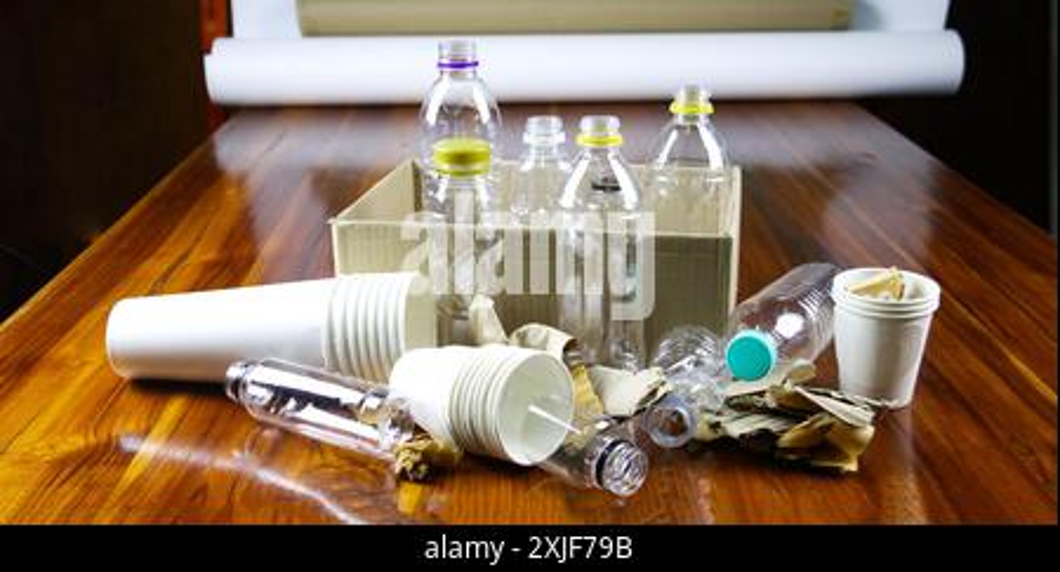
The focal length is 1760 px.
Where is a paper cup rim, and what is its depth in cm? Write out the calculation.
Position in the image: (533, 396)
Opposite edges: (521, 464), (547, 354)
Size in pixels = sqrt((547 - 521)^2 + (464 - 354)^2) = 113 px
Physical size ≈ 8.3 cm
Depth = focal length * physical size / size in pixels = 1760 * 8.3 / 113 = 129.3 cm
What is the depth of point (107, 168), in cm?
339.7
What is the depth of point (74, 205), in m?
3.246
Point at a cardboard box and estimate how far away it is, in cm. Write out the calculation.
Position in the image: (674, 255)
Opposite edges: (330, 222), (736, 274)
Size in pixels = sqrt((736 - 330)^2 + (274 - 222)^2) = 409 px
Physical size ≈ 33.2 cm
Depth = focal length * physical size / size in pixels = 1760 * 33.2 / 409 = 142.9 cm
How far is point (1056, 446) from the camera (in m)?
1.330
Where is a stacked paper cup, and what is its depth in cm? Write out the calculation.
Position in the image: (274, 328)
Opposite edges: (107, 340), (434, 314)
Size in pixels = sqrt((434 - 107)^2 + (340 - 314)^2) = 328 px
Physical size ≈ 26.1 cm
Depth = focal length * physical size / size in pixels = 1760 * 26.1 / 328 = 140.0 cm
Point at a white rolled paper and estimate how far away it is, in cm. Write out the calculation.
Position in the image: (587, 67)
Opposite edges: (206, 74), (962, 60)
Size in pixels = sqrt((962 - 206)^2 + (74 - 60)^2) = 756 px
Physical size ≈ 113.7 cm
Depth = focal length * physical size / size in pixels = 1760 * 113.7 / 756 = 264.7 cm
